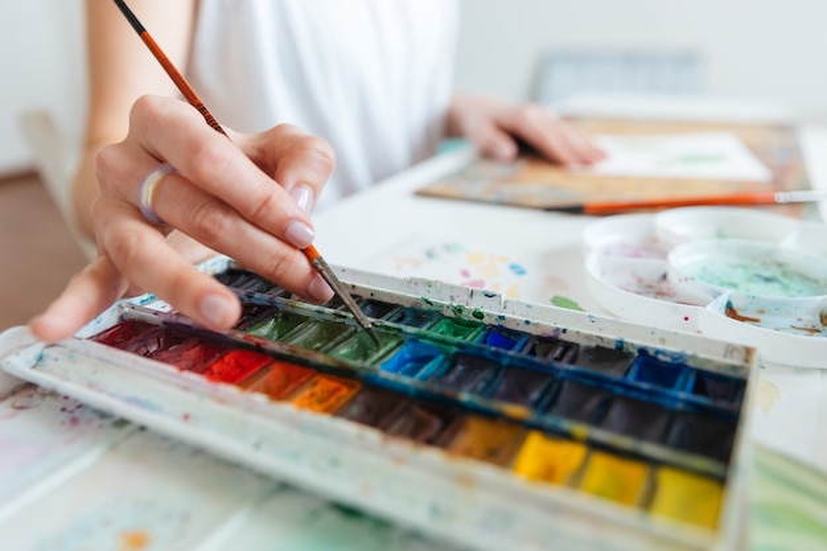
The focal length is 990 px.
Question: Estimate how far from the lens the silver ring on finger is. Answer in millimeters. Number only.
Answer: 321

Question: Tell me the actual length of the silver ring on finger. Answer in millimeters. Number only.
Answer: 19

